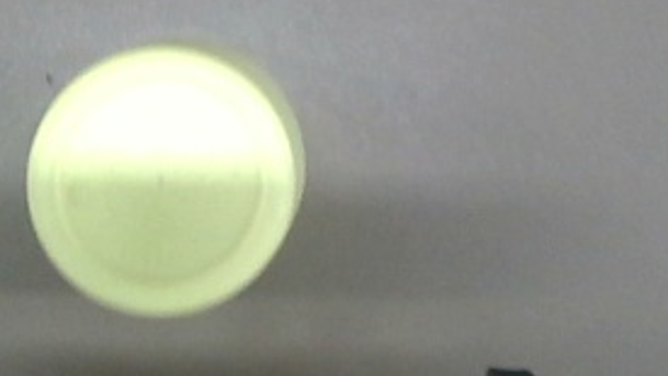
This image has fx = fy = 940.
In the real world, how wide is the yellow cup at [166, 156]?
A. 2 centimeters
B. 6 centimeters
C. 3 centimeters
Answer:
B
